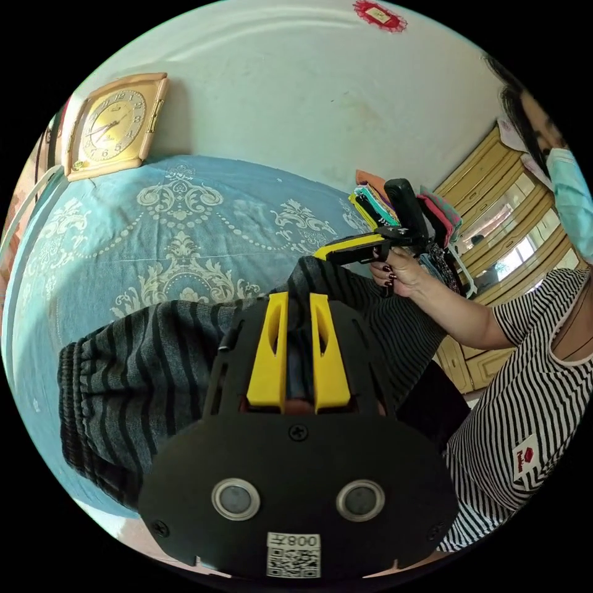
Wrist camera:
pixel (x=336, y=218) distance from lens (centimeters) = 83.7
pixel (x=225, y=248) depth value (centimeters) = 43.3
pixel (x=360, y=192) / pixel (x=233, y=264) distance (centimeters) = 111.9
nearest pick (pixel (x=150, y=269), pixel (x=226, y=199)) = pixel (x=150, y=269)
pixel (x=233, y=264) z distance from camera (centimeters) = 42.0
depth of pixel (x=336, y=234) (centimeters) = 74.5
range to pixel (x=360, y=192) (centimeters) = 106.6
Distance (pixel (x=336, y=234), pixel (x=336, y=218)) (centimeters) = 16.0
